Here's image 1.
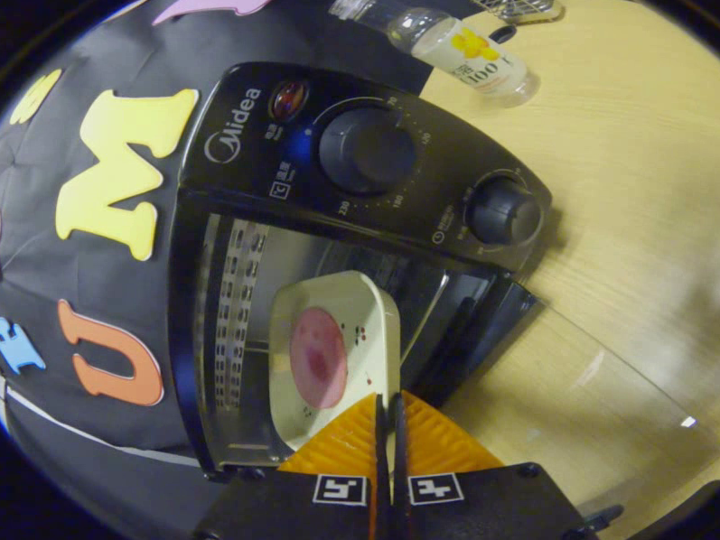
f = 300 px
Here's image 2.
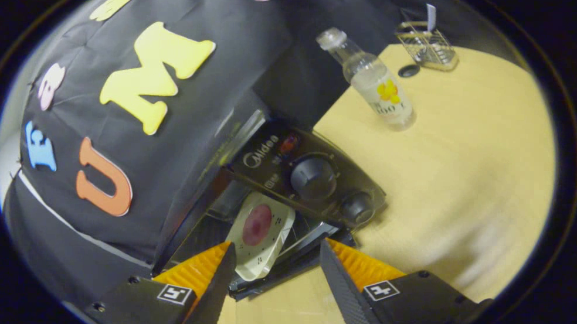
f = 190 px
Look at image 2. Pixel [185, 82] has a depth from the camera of 440 mm.
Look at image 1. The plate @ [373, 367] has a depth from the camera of 147 mm.
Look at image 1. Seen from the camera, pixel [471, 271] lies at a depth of 150 mm.
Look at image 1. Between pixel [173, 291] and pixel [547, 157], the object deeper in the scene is pixel [547, 157].
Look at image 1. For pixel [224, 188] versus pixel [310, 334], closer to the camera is pixel [224, 188].
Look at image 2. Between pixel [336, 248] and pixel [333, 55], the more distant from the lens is pixel [333, 55].
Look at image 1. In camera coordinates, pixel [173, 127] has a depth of 387 mm.
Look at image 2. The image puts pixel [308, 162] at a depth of 136 mm.
